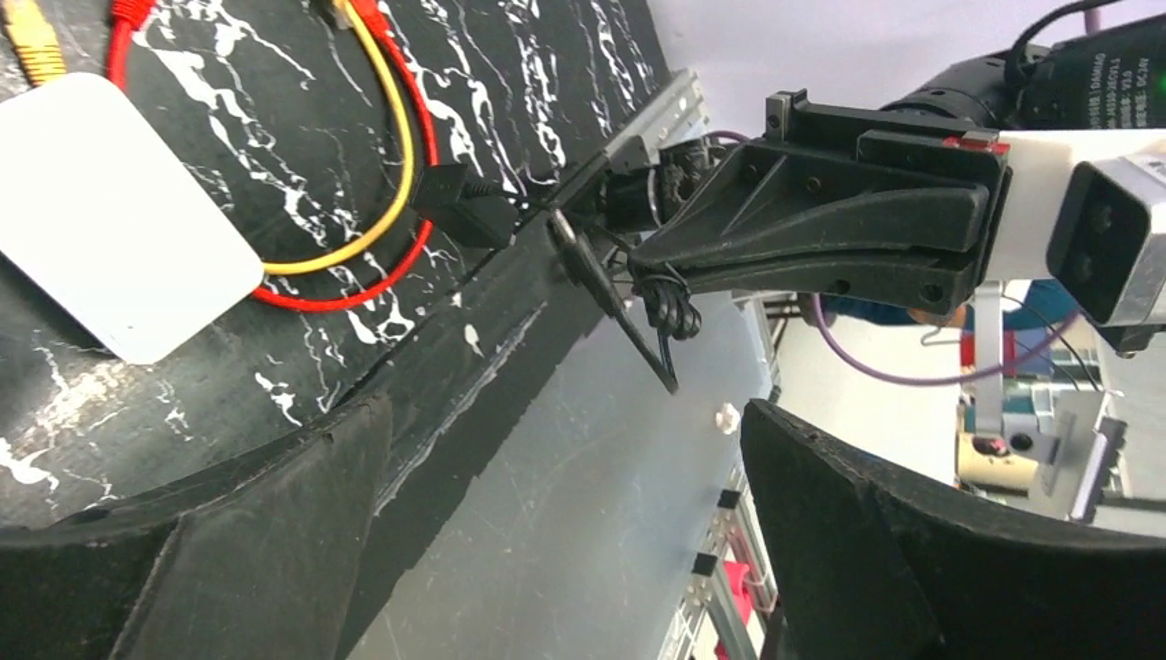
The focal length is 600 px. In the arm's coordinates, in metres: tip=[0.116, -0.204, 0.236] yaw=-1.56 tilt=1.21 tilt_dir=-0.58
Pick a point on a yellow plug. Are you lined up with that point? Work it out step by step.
Yellow plug: at (30, 30)
Going straight down, the gripper lands at: (164, 375)
Gap right in the picture ~ -0.051 m
Gap up in the picture ~ 0.138 m
Picture right, in the arm's axes = (cos(yaw), sin(yaw)) = (cos(-1.56), sin(-1.56)) = (0.011, -1.000)
Picture up, in the arm's axes = (-sin(yaw), cos(yaw)) = (1.000, 0.011)
Move = gap right * picture right + gap up * picture up = -0.051 * (0.011, -1.000) + 0.138 * (1.000, 0.011) = (0.137, 0.053) m
Goal = tip + move = (0.116, -0.204) + (0.137, 0.053) = (0.253, -0.151) m
Length of the move = sqrt(0.137**2 + 0.053**2) = 0.147 m
Lined up (within 0.02 m)? 0.147 >= 0.02, so no
